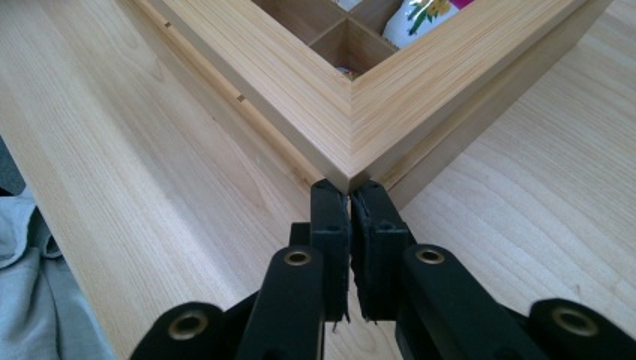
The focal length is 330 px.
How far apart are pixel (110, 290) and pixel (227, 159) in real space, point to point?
approx. 11.0 cm
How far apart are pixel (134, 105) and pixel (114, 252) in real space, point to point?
approx. 11.5 cm
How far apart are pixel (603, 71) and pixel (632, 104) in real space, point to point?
approx. 2.9 cm
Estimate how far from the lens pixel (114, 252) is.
approx. 21.3 cm
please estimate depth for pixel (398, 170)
approx. 12.3 cm
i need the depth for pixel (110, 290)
approx. 20.4 cm
